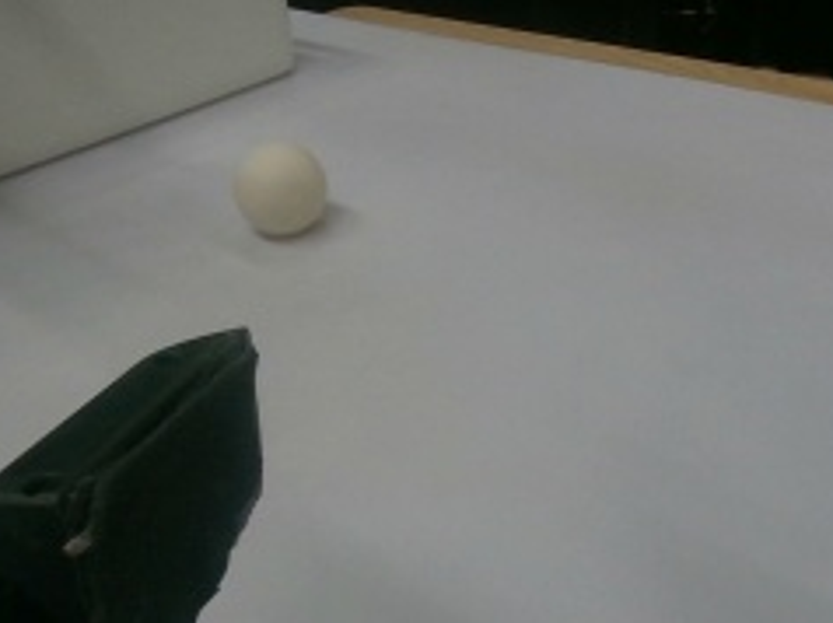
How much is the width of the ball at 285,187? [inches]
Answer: Maybe 1.6 in.
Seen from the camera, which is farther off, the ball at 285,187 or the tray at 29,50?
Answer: It would be the tray.
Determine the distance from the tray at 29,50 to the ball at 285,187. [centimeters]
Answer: They're about 18.5 cm apart.
